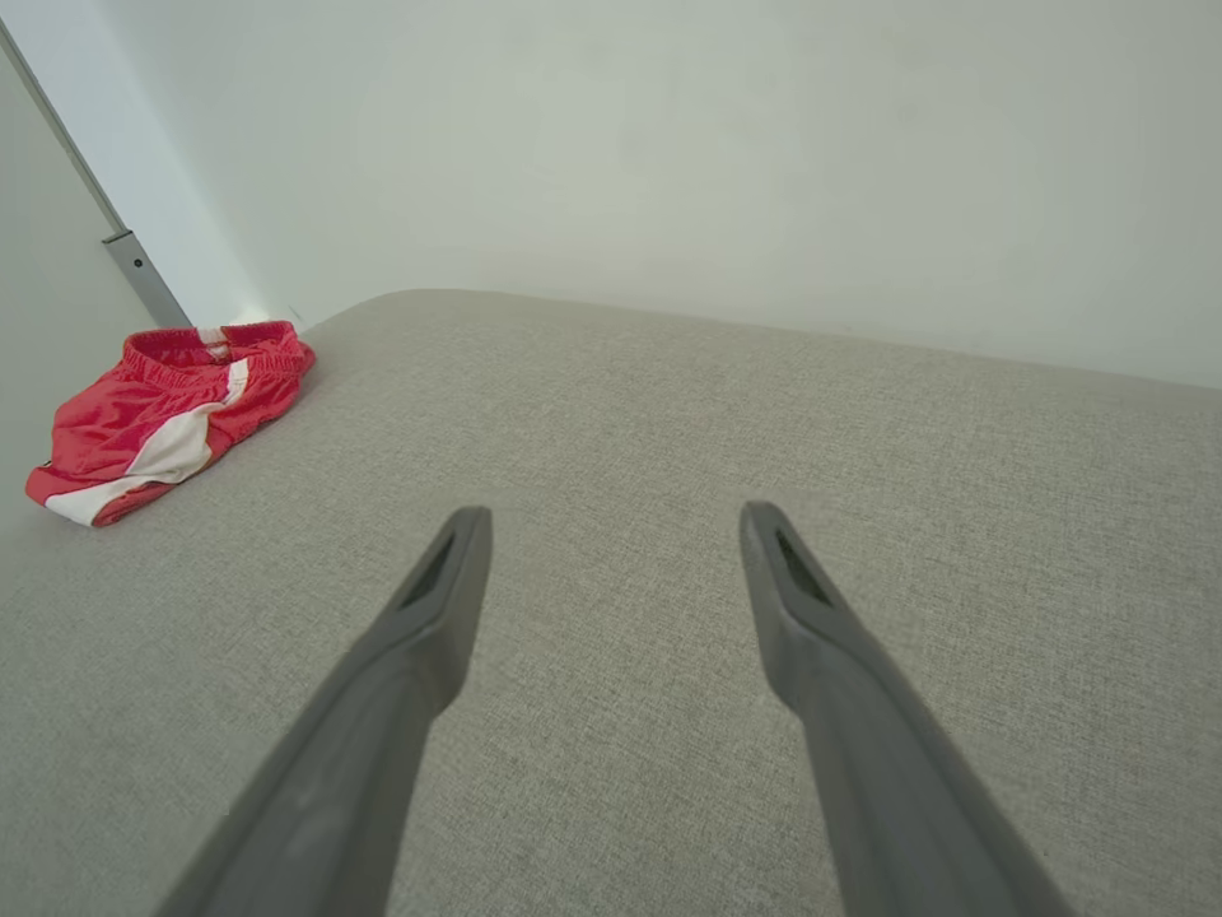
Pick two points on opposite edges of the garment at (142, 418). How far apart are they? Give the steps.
Physical span ≈ 20.9 cm
Edges: (31, 496), (283, 321)
Span in the image = √((283 - 31)² + (496 - 321)²) = 307 px
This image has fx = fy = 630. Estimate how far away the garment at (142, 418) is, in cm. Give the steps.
Depth = focal length · physical span / span in the image = 630 · 20.9 / 307 = 42.9 cm
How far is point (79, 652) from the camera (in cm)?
30.5
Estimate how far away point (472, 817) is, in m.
0.206
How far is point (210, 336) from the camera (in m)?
0.501
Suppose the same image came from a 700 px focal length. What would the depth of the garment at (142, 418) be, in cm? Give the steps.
Depth = focal length · physical span / span in the image = 700 · 20.9 / 307 = 47.7 cm
